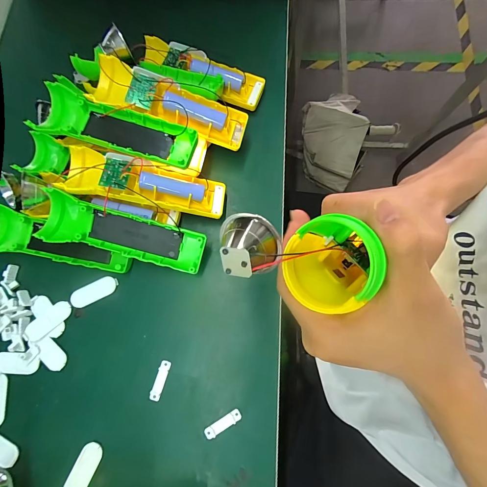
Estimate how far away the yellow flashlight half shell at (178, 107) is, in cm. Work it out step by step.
Endpoints: (98, 76), (245, 130)
Actual span ≈ 16.3 cm
Span in the image = √((245 - 98)² + (130 - 76)²) = 157 px
Focal length ≈ 290 px
Distance from the camera = focal length × actual span / span in the image = 290 × 16.3 / 157 = 30.1 cm
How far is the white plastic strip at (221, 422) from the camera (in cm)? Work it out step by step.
Endpoints: (205, 436), (240, 413)
Actual span ≈ 4.0 cm
Span in the image = √((240 - 205)² + (436 - 413)²) = 42 px
Distance from the camera = focal length × actual span / span in the image = 290 × 4.0 / 42 = 27.6 cm
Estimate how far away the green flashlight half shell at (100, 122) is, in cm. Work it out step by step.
Endpoints: (44, 84), (197, 146)
Actual span ≈ 16.5 cm
Span in the image = √((197 - 44)² + (146 - 84)²) = 165 px
Distance from the camera = focal length × actual span / span in the image = 290 × 16.5 / 165 = 29.0 cm
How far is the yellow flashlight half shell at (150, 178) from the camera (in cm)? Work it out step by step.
Endpoints: (68, 167), (224, 202)
Actual span ≈ 16.6 cm
Span in the image = √((224 - 68)² + (202 - 167)²) = 160 px
Distance from the camera = focal length × actual span / span in the image = 290 × 16.6 / 160 = 30.1 cm
